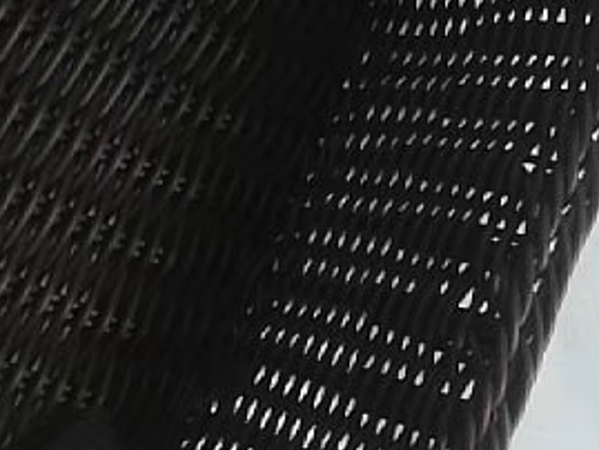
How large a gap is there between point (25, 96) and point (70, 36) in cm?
2.0

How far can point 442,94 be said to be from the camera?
325 millimetres

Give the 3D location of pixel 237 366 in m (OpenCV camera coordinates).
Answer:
(-0.017, 0.040, 0.330)

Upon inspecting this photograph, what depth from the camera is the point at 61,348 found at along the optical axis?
318mm

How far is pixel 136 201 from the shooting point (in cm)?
32.7

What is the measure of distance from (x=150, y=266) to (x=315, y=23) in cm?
9.0

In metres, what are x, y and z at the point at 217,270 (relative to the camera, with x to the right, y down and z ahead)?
(-0.023, 0.013, 0.336)

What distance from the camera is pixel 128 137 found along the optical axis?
0.33m

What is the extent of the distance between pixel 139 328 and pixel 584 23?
0.481 feet

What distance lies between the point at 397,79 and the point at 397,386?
0.331ft

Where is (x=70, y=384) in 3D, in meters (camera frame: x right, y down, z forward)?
(-0.060, 0.042, 0.319)

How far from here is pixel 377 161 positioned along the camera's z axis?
331mm

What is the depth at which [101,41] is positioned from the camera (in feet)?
1.06

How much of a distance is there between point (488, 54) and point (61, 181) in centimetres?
12.0

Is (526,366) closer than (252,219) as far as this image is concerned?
Yes

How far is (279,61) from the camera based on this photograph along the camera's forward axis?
13.67 inches

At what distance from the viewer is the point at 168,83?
33.1cm

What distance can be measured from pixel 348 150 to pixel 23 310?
0.328ft

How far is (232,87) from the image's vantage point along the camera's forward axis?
34.0 centimetres
